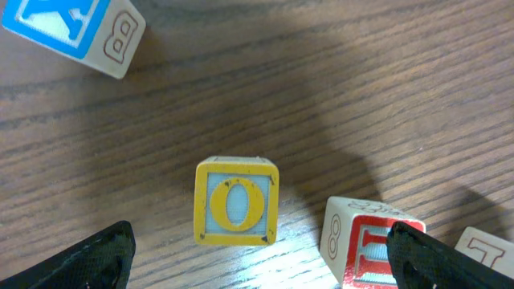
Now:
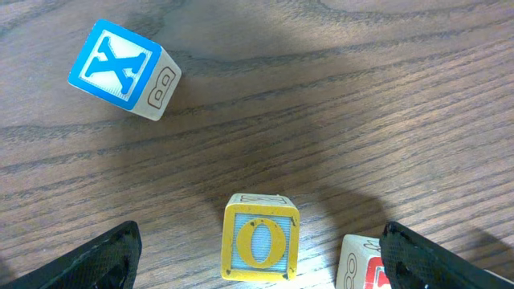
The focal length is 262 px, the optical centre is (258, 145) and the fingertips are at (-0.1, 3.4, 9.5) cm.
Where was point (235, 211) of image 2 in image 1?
[207, 170]
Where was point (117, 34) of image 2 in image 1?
out of view
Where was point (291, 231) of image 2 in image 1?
[270, 191]
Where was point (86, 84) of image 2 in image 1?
[24, 28]
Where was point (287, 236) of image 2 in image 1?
[266, 196]
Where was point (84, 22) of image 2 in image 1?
out of view
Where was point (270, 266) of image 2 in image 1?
[248, 229]
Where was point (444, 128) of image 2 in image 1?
[433, 83]
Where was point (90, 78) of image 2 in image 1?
[29, 20]
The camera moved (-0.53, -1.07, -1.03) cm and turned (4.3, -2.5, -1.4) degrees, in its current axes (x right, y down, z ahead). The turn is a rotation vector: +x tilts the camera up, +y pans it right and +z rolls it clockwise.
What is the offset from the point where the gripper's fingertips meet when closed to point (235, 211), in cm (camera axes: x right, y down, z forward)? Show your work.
Same point in image 1: (207, 170)
Lens distortion: small
Corrected for the turn = (207, 170) rotated by (-4.3, 2.5, 1.4) degrees = (217, 189)
Disparity in y = 189 - 211 = -22 px
Pixels from centre = 189 - 145 = 44 px
Depth = (focal length · move down - pixels from centre · move ahead) / disparity = (262 · (-1.07) - 44 · (-1.03)) / (-22) = (-280.34 - (-45.32)) / (-22) = -235.02 / (-22) = 10.7 cm
Right of the camera = (x - centre x) · depth / focal length = (235 - 258) · 10.7 / 262 = -0.9 cm
Down from the camera = (y - centre y) · depth / focal length = (211 - 145) · 10.7 / 262 = 2.7 cm
From the fingertips = (right, down, depth) - fingertips = (-0.9, 2.7, 10.7) - (-0.1, 3.4, 9.5) = (-0.8, -0.7, 1.2) cm
If I closed now, would that point be between the fingertips? maybe
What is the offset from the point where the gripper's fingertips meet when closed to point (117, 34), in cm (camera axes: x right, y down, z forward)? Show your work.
Same point in image 1: out of view, so can't triangulate
Depth by eye ≈ 10.8 cm
Right of the camera = (x - centre x) · depth / focal length = (117 - 258) · 10.8 / 262 = -5.8 cm
Down from the camera = (y - centre y) · depth / focal length = (34 - 145) · 10.8 / 262 = -4.6 cm
From the fingertips = (right, down, depth) - fingertips = (-5.8, -4.6, 10.8) - (-0.1, 3.4, 9.5) = (-5.7, -8.0, 1.3) cm
If I closed now, would that point be between the fingertips? no
